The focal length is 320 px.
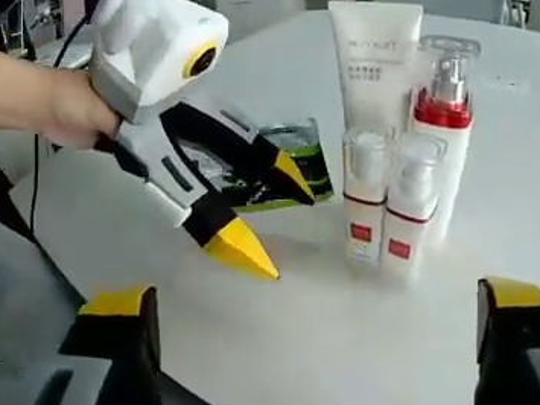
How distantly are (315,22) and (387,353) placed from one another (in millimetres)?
972

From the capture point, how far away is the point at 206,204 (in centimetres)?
18.6

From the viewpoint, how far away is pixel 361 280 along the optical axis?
0.235 metres

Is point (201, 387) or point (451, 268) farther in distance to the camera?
point (451, 268)

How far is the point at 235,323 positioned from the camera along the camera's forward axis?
22.9 centimetres

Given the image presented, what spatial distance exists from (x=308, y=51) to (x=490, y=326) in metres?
0.698

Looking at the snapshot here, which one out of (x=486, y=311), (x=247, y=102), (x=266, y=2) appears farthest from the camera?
(x=266, y=2)

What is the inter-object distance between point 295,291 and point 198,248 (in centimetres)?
10.1

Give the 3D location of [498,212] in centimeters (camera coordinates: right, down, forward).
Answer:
(21.1, 1.8, 24.6)

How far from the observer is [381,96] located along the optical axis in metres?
0.190

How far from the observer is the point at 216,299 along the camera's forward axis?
247mm

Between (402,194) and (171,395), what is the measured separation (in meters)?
0.206

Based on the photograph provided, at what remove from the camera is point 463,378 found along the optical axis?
0.158 metres

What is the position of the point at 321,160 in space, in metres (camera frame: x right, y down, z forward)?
(0.057, -0.046, 0.351)

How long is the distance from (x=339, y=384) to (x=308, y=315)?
0.191 feet

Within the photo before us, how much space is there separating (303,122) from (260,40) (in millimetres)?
509

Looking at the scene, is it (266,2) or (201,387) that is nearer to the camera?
(201,387)

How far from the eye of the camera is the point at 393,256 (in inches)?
7.82

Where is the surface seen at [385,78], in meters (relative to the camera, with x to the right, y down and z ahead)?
(0.072, -0.077, 0.181)

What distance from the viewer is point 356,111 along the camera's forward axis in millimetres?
205

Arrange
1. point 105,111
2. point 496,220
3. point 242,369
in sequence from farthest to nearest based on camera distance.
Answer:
point 496,220 > point 242,369 > point 105,111

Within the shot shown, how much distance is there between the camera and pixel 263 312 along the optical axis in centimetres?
23.2

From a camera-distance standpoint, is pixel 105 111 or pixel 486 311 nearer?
pixel 486 311
